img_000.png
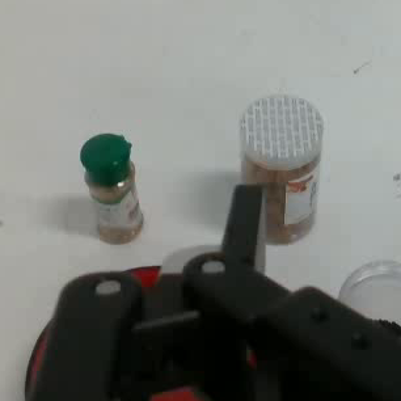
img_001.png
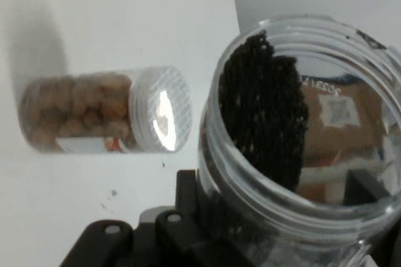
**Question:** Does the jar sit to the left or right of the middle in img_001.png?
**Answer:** left

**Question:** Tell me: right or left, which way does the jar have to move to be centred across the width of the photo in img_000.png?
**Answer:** left

